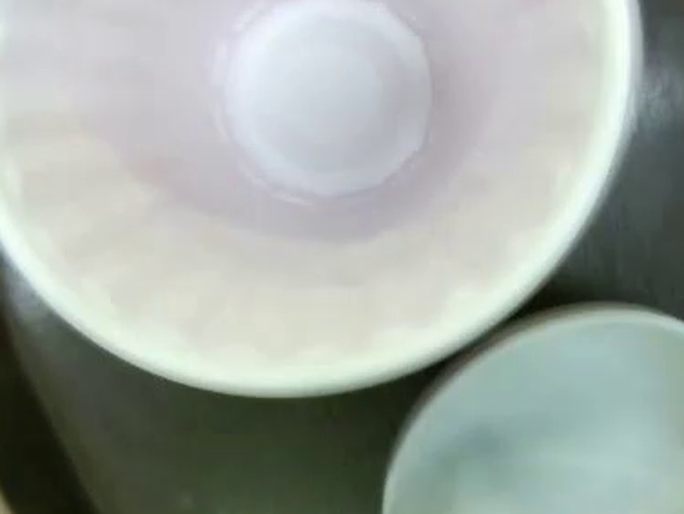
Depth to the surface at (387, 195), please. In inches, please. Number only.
7.0

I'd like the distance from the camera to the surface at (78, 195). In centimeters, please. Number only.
10.3

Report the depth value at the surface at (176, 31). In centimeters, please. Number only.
14.0

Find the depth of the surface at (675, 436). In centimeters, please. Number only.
18.1

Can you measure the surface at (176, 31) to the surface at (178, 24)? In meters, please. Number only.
0.002

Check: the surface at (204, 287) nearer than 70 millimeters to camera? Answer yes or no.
no

